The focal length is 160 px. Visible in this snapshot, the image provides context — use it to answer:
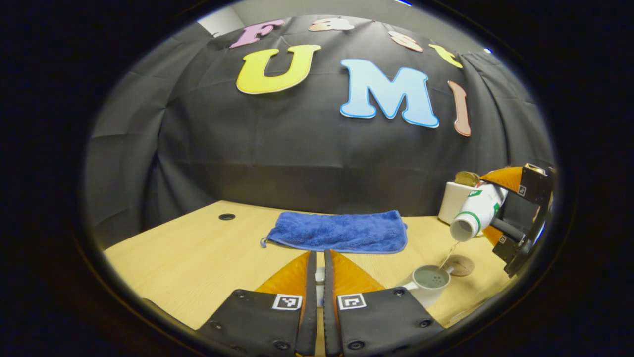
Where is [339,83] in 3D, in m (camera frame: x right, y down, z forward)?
(0.080, -0.406, 0.473)

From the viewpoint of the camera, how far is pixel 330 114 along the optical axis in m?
0.494

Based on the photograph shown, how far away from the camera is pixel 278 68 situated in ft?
1.458

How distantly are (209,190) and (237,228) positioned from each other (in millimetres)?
337

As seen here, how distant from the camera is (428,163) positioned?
1.556ft

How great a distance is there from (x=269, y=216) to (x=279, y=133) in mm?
328

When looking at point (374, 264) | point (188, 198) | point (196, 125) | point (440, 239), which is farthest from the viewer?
point (188, 198)

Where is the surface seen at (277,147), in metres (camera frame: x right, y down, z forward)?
(-0.141, -0.131, 0.526)

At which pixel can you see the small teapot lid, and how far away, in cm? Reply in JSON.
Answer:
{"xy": [320, 278], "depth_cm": 9.1}

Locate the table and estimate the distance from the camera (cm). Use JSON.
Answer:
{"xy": [198, 258], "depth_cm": 20.7}

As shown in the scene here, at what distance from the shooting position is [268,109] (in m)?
0.502

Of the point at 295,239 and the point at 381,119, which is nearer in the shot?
the point at 295,239

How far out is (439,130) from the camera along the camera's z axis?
1.451 feet

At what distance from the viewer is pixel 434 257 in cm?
24.8

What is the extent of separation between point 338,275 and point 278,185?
0.491 metres

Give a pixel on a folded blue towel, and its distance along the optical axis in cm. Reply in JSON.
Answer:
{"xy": [337, 230], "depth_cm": 36.7}

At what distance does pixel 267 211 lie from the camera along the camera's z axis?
53.4cm

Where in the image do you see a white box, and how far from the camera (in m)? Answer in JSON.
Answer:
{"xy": [451, 201], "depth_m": 0.409}

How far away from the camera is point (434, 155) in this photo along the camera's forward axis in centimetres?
46.5

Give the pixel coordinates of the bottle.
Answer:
(475,211)

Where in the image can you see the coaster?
(461, 265)

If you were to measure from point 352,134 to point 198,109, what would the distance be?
2.177ft

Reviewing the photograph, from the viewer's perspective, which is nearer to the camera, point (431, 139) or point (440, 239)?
point (440, 239)
